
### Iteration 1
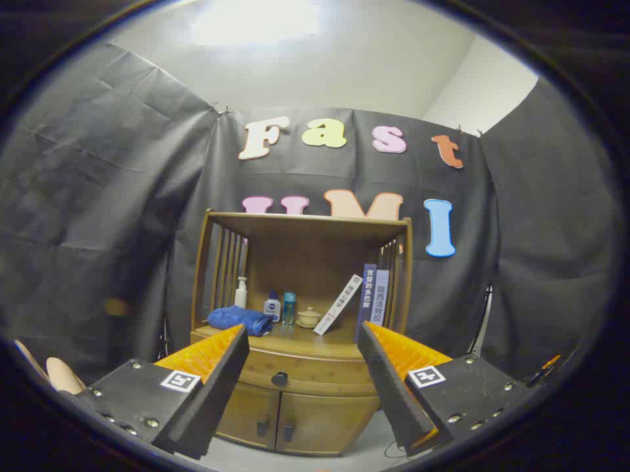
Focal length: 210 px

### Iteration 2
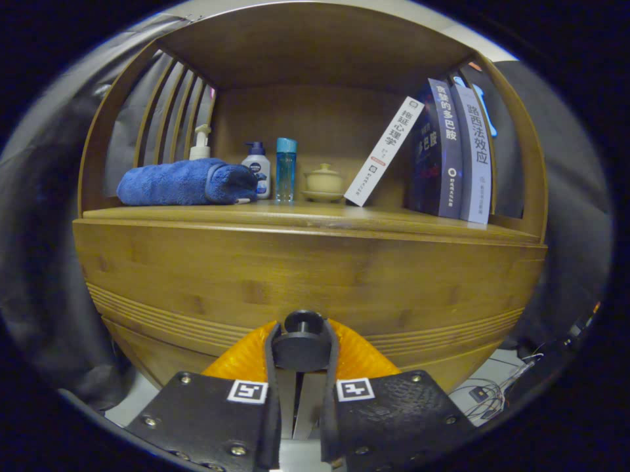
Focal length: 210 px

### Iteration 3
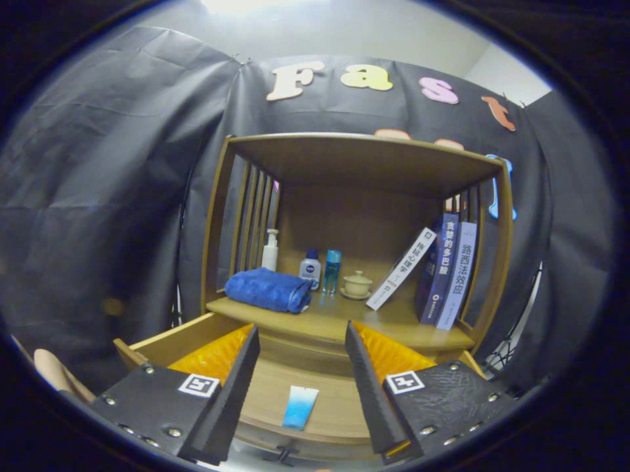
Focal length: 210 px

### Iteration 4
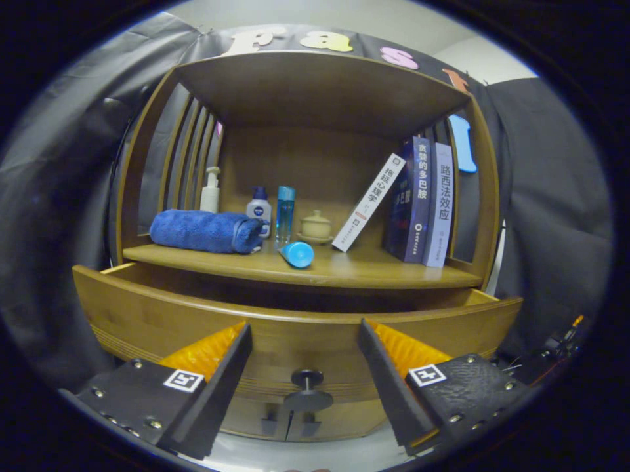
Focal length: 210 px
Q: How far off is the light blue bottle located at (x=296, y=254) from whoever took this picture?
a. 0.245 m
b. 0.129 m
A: a
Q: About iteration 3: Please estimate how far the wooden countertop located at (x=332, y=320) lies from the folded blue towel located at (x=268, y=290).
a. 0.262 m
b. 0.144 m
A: b
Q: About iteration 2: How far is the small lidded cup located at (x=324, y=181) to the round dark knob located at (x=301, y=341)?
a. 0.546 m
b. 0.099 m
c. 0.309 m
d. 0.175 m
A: c
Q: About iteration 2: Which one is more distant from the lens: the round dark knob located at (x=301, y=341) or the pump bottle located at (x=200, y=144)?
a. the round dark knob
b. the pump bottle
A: b
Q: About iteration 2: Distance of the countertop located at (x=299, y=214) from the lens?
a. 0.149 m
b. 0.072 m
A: a
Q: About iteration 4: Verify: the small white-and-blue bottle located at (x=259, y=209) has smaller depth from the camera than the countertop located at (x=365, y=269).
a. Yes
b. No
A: b
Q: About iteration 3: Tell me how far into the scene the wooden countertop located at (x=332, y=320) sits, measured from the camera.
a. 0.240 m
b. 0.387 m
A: b
